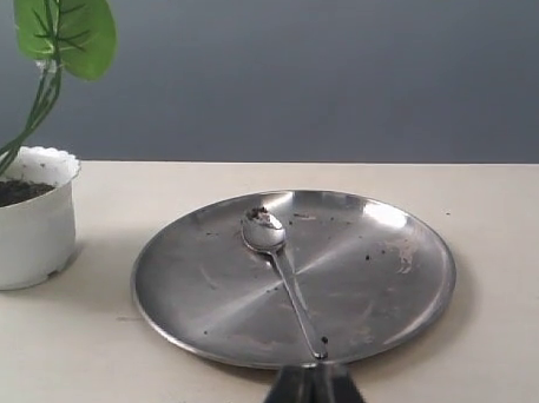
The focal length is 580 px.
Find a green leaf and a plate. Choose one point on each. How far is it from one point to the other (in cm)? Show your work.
Green leaf: at (67, 28), depth ≈ 40.2 cm
Plate: at (374, 270), depth ≈ 48.5 cm
Offset in the image plane ≈ 27.6 cm
Depth offset = 48.5 - 40.2 = 8.3 cm
Total distance = √(offset in the image plane² + depth offset²) = √(27.6² + 8.3²) = 28.8 cm
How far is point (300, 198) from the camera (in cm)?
57.9
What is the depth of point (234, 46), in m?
0.900
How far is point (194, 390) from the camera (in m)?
0.374
